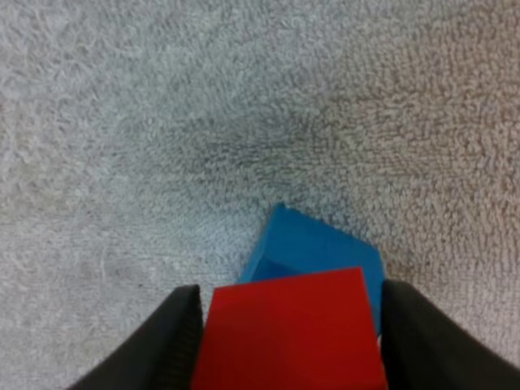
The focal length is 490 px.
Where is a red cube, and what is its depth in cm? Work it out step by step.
Pixel: (295, 332)
Edges: (205, 329), (373, 329)
Size in the image = 373 - 205 = 168 px
Actual size ~ 3.9 cm
Distance = focal length * actual size / size in the image = 490 * 3.9 / 168 = 11.4 cm
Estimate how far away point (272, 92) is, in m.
0.16
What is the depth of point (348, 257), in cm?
15.6
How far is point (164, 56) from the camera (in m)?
0.15
